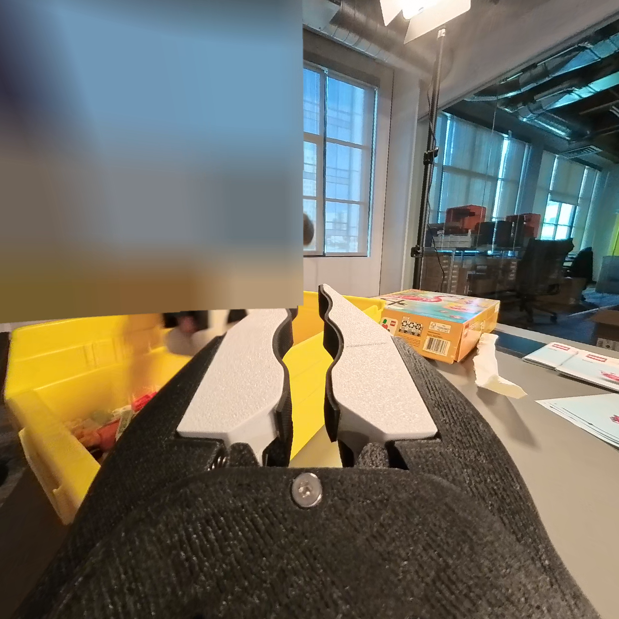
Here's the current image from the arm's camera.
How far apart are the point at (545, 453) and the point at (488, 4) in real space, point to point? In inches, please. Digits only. 154.9
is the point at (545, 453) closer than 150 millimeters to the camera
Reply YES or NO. NO
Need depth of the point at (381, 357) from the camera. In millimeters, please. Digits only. 86
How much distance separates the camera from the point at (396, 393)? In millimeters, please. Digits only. 74
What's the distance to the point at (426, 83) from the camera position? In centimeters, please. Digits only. 301.9
